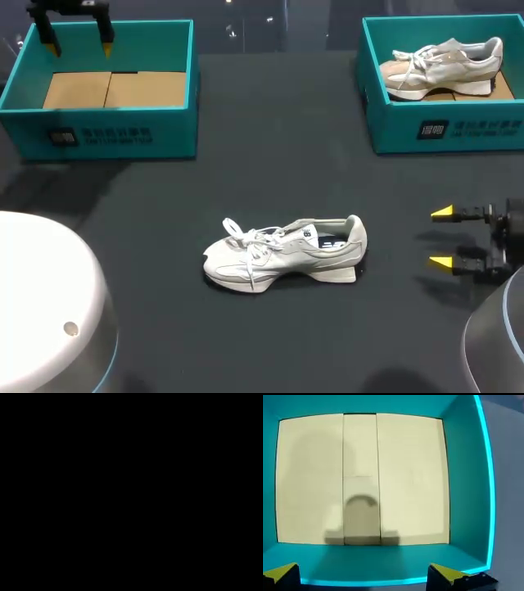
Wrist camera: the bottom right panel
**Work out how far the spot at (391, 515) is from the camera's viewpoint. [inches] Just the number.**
13.2

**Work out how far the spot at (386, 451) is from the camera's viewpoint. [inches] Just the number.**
13.3

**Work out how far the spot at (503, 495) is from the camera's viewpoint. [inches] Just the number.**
15.2

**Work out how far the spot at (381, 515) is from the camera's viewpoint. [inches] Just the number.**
13.1

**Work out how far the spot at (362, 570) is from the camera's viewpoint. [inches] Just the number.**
8.6

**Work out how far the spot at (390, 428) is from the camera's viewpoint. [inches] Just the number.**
13.4

